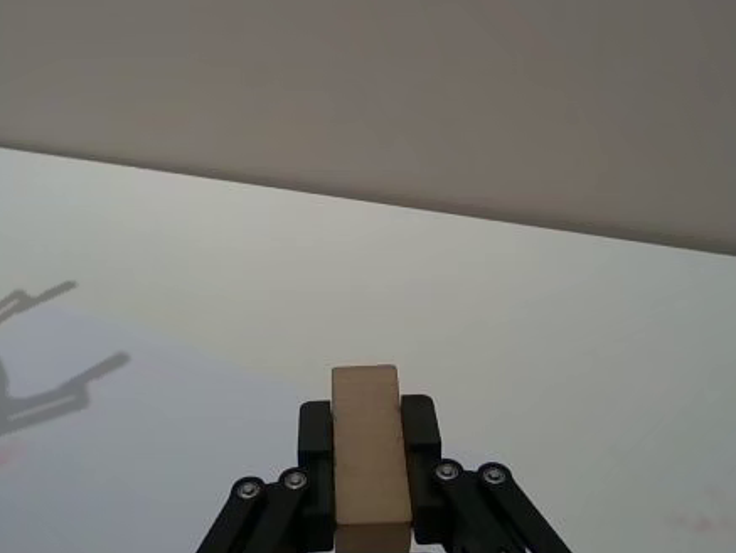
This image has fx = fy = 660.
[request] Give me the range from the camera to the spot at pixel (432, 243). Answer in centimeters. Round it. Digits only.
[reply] 42
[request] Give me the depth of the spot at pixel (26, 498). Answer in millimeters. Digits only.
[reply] 301
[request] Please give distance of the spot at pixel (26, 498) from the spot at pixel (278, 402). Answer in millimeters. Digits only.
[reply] 122
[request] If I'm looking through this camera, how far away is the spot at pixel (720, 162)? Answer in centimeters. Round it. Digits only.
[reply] 37
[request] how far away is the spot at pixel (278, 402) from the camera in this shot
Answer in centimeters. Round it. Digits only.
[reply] 33
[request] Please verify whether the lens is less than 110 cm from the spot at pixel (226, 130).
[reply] yes
